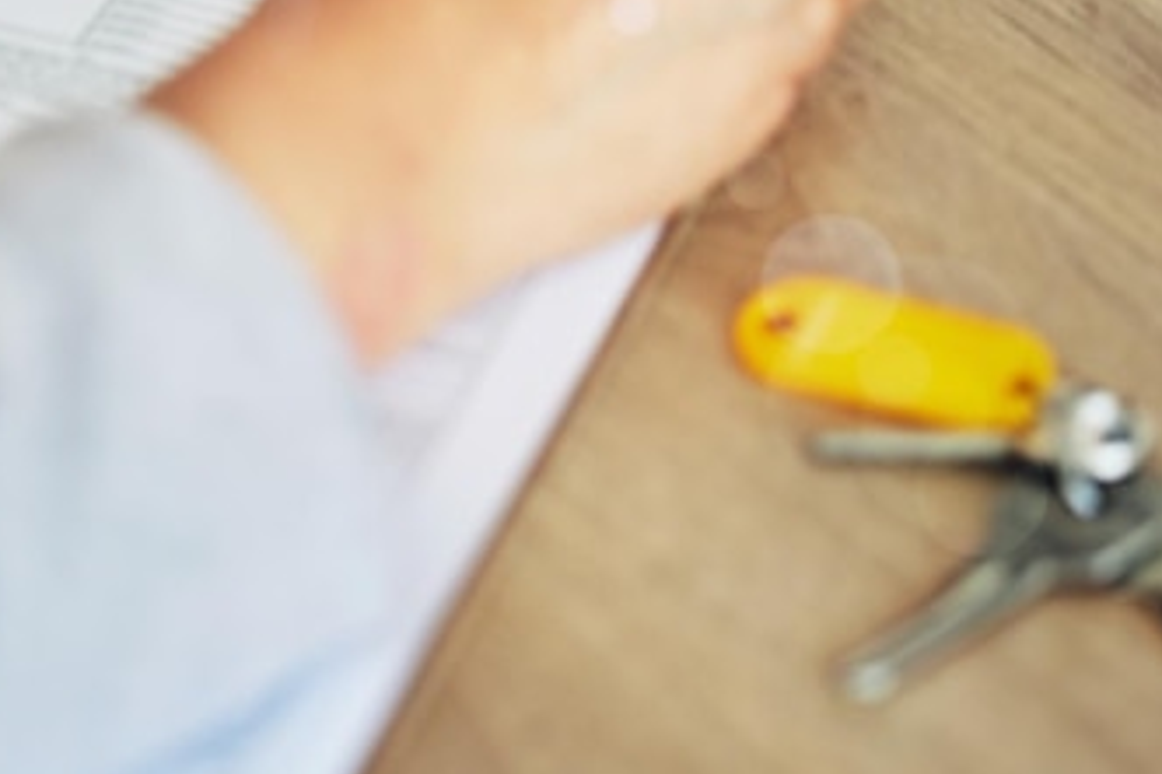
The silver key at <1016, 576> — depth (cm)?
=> About 52.3 cm.
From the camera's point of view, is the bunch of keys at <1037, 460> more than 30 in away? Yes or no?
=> No.
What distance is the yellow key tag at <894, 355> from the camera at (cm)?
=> About 55.0 cm.
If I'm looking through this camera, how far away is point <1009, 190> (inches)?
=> About 23.0 in.
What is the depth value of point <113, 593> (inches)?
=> About 19.2 in.
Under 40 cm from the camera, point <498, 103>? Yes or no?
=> No.
